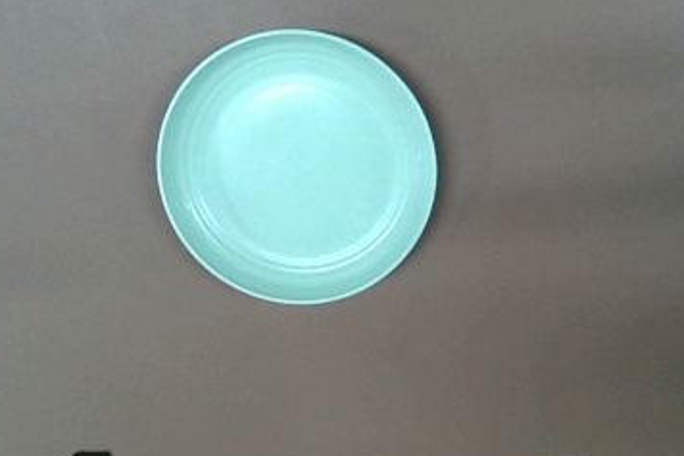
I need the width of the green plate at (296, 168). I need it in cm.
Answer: Probably around 20.0 centimetres.
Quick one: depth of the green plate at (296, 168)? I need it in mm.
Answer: The depth is 550 millimetres.
